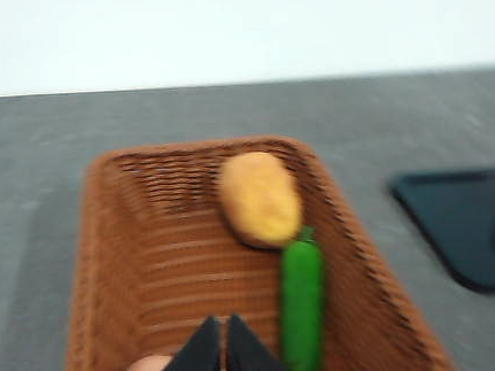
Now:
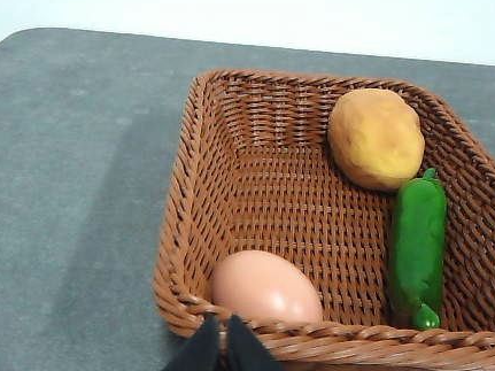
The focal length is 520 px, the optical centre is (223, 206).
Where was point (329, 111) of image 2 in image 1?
[217, 174]
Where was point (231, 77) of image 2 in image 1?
[122, 158]
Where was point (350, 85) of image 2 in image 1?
[232, 146]
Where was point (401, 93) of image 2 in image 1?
[278, 149]
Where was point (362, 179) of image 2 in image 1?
[251, 242]
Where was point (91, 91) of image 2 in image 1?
out of view
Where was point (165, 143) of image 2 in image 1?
[73, 223]
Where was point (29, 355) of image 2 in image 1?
out of view
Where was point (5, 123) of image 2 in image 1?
out of view
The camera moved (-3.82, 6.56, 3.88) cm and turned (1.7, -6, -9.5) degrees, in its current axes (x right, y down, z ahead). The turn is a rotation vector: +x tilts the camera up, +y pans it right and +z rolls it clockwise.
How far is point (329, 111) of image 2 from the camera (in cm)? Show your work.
In image 1: (217, 174)
Lens distortion: small
Without the rotation = (217, 174) rotated by (-1.7, 6, 9.5) degrees = (275, 193)
Disparity in y = 193 - 111 = 82 px
Pixels from centre = 193 - 206 = -13 px
Depth = (focal length · move down - pixels from centre · move ahead) / disparity = (520 · 6.56 - (-13) · 3.88) / 82 = (3411.2 - (-50.44)) / 82 = 3461.64 / 82 = 42.2 cm
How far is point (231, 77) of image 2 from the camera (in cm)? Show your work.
In image 1: (122, 158)
Lens distortion: small
Without the rotation = (122, 158) rotated by (-1.7, 6, 9.5) degrees = (185, 163)
Disparity in y = 163 - 77 = 86 px
Pixels from centre = 163 - 206 = -43 px
Depth = (focal length · move down - pixels from centre · move ahead) / disparity = (520 · 6.56 - (-43) · 3.88) / 86 = (3411.2 - (-166.84)) / 86 = 3578.04 / 86 = 41.6 cm
